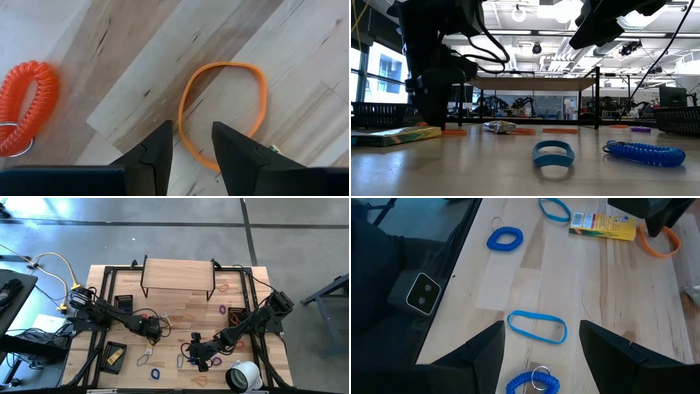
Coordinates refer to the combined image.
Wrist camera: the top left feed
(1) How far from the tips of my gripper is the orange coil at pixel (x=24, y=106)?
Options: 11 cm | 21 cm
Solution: 11 cm
